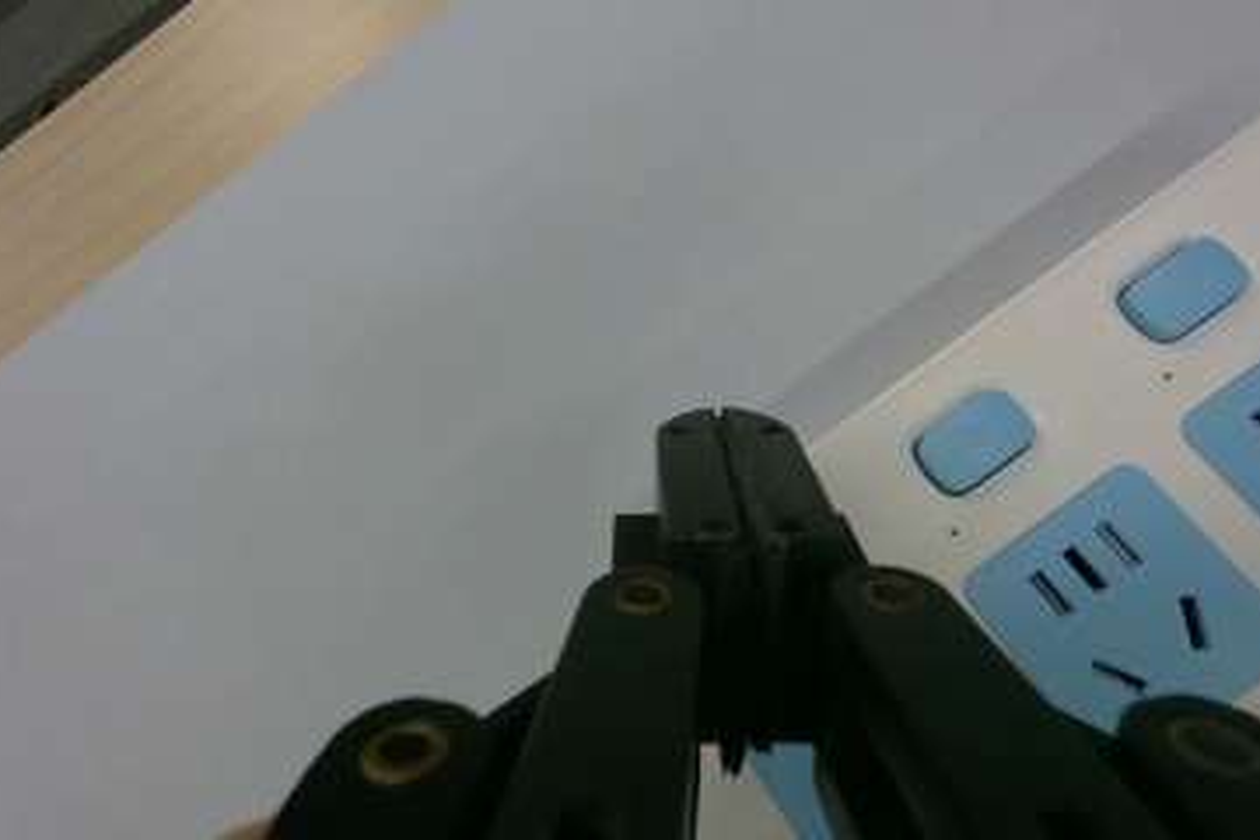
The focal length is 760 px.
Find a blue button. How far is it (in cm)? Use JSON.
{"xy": [1195, 278], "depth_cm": 12.2}
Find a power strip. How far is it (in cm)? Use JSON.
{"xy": [1125, 467], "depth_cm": 11.9}
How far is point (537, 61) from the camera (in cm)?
20.0
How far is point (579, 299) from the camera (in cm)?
18.0
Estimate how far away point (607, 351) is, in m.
0.175
